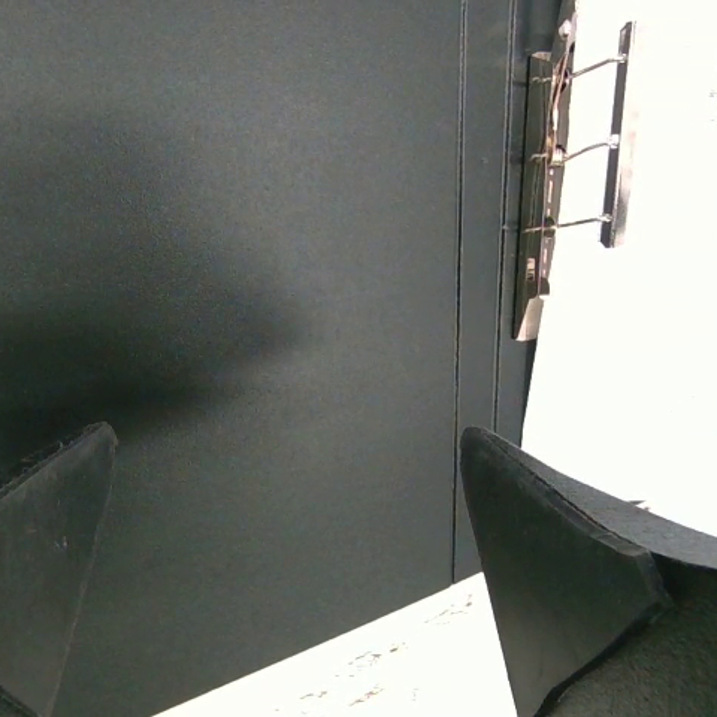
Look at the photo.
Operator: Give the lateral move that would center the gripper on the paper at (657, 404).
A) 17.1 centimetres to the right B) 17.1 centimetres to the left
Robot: A)
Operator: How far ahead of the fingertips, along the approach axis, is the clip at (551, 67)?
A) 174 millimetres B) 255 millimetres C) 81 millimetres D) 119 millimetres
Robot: D)
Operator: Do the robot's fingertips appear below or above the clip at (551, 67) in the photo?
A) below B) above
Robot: A)
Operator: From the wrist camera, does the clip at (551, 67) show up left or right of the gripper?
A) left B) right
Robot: B)
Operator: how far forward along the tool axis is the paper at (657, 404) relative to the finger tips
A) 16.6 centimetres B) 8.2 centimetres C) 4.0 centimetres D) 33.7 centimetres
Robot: B)
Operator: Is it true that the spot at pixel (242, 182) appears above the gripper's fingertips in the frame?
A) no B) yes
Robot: B)
